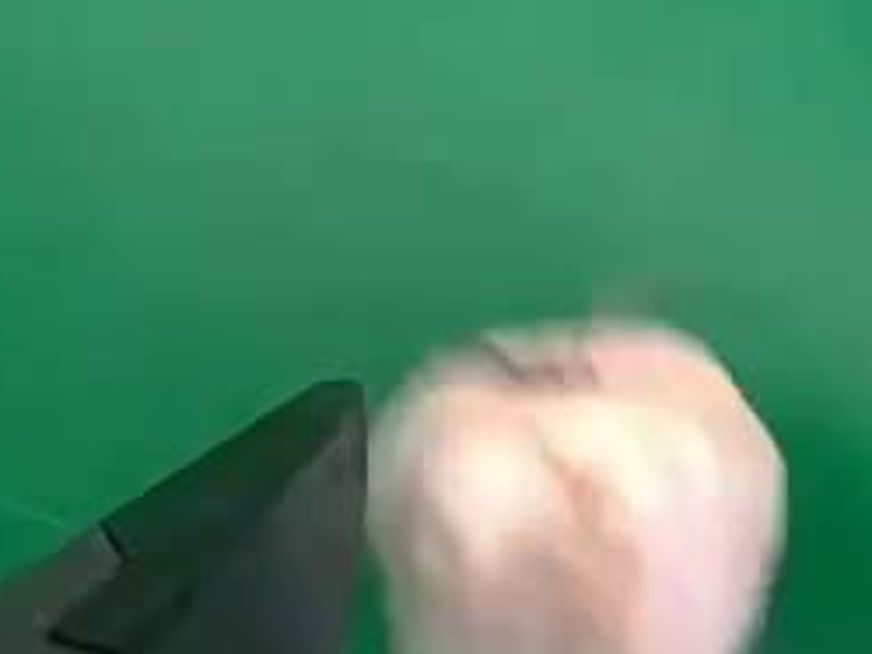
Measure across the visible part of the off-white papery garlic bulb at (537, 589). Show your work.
Real size ≈ 4.2 cm
Opposite edges: (386, 589), (765, 589)
Size in pixels = 765 - 386 = 379 px
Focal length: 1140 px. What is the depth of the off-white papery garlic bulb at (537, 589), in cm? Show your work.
Distance from the camera = focal length · real size / size in pixels = 1140 · 4.2 / 379 = 12.6 cm
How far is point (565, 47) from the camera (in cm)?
15.5
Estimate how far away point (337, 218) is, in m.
0.153
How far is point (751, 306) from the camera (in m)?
0.150
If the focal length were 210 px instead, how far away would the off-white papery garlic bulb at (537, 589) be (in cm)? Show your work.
Distance from the camera = focal length · real size / size in pixels = 210 · 4.2 / 379 = 2.3 cm
